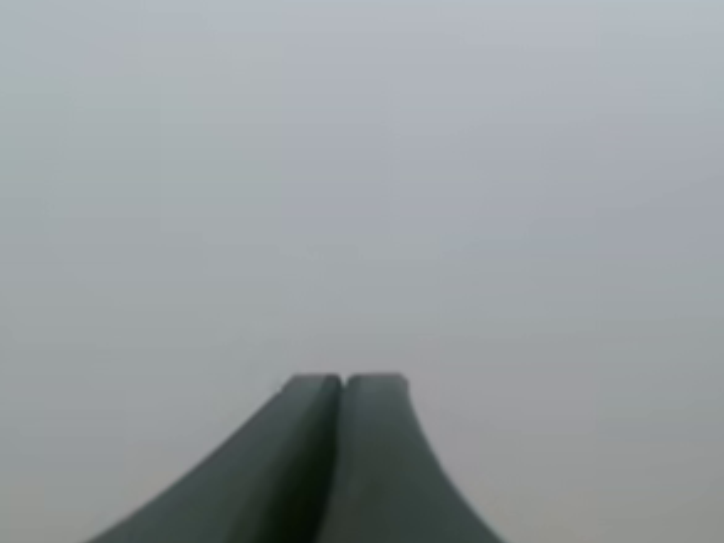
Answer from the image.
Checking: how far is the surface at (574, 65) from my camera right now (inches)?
I'd say 19.2 in.

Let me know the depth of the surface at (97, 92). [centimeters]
Maybe 50.2 cm.

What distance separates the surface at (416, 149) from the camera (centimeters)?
The surface at (416, 149) sits about 49.4 cm away.

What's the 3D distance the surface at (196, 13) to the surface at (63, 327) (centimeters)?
17.5 cm or so.

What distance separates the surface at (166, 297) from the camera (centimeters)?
Around 50.9 cm.

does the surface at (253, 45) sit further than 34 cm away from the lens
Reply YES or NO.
YES.

